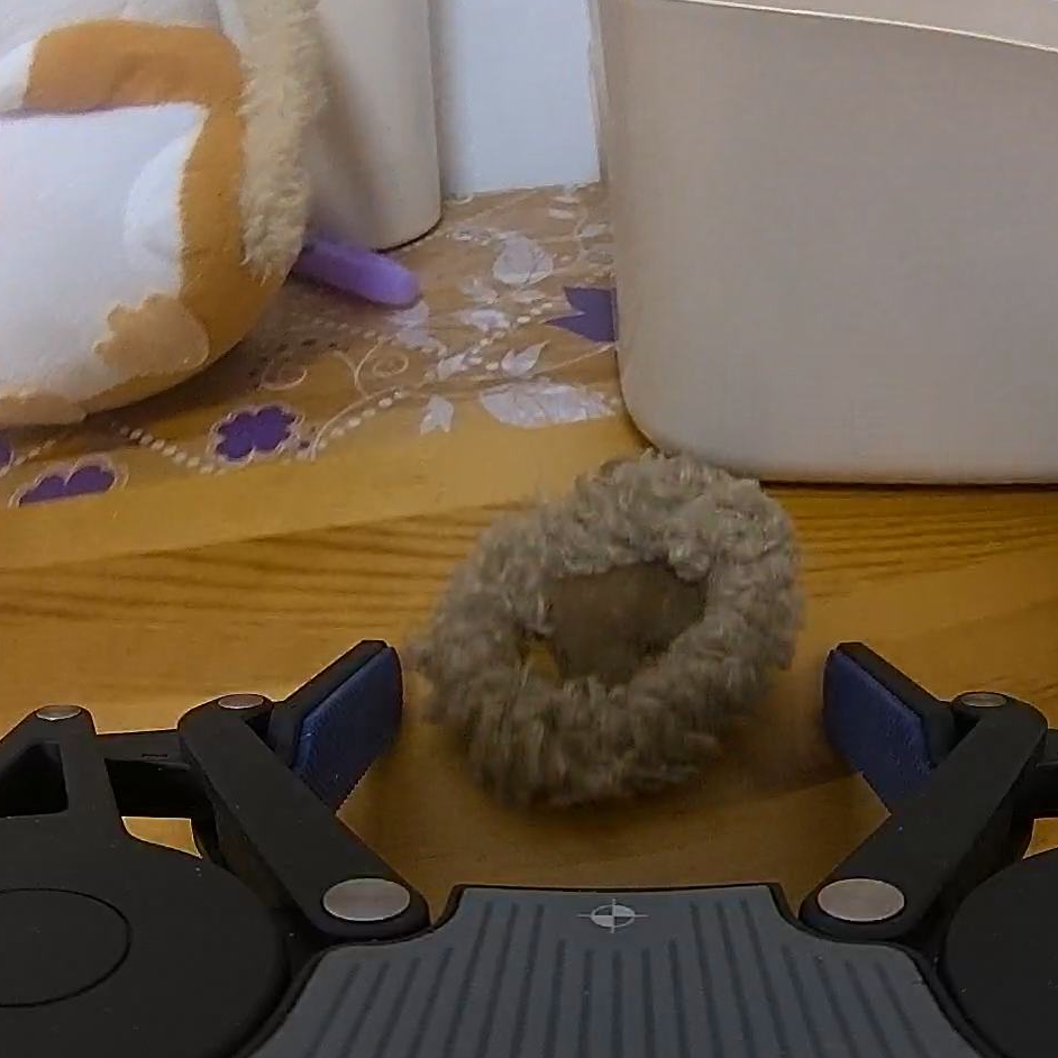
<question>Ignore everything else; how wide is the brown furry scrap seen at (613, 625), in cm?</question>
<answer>I'd put it at 7.7 cm.</answer>
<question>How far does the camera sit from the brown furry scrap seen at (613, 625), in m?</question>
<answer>That's 0.160 m.</answer>
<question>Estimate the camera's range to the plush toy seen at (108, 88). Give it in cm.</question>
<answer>Estimated at 17.5 cm.</answer>
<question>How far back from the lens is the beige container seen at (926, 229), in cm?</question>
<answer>The depth is 15.7 cm.</answer>
